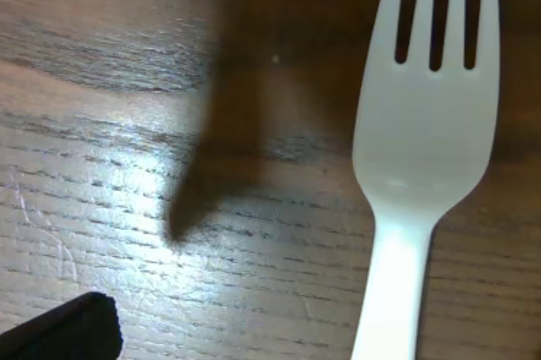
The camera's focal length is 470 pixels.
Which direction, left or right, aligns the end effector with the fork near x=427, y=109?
From what I can see, right.
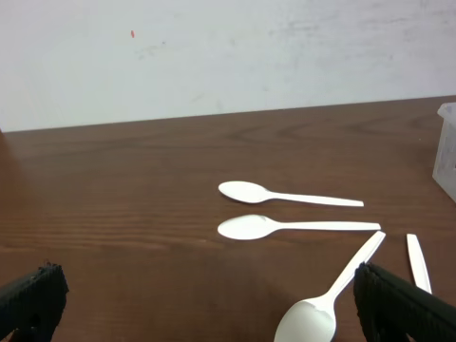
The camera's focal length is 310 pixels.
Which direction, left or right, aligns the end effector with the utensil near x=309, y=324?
From what I can see, right.
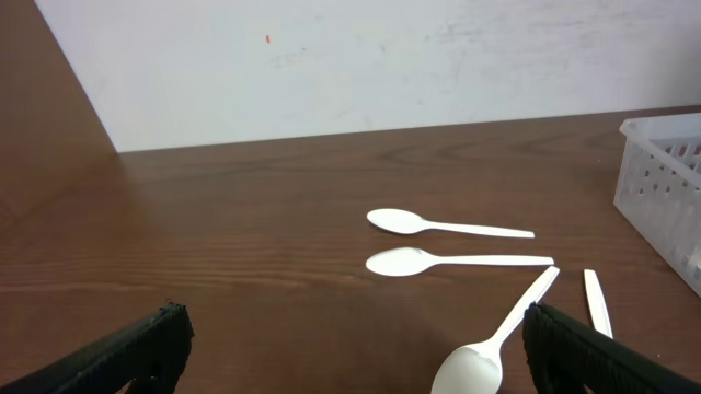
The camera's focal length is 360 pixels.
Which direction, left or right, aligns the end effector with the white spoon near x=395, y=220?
From what I can see, right.
